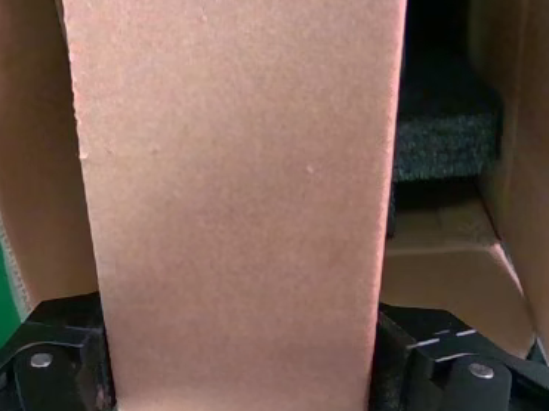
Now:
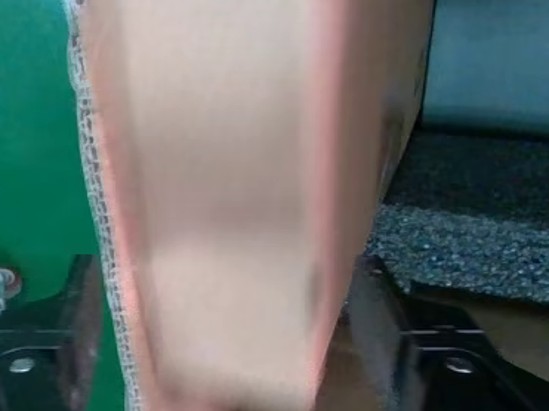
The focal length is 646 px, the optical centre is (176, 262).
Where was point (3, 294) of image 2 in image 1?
out of view
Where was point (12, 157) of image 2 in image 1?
out of view
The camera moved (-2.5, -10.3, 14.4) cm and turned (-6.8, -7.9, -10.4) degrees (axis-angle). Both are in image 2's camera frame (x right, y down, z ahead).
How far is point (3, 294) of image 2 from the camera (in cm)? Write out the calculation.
Same point in image 1: out of view, so can't triangulate
Estimated depth ~ 163.0 cm
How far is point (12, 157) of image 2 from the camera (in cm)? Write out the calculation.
Same point in image 1: out of view, so can't triangulate
Estimated depth ~ 167.0 cm
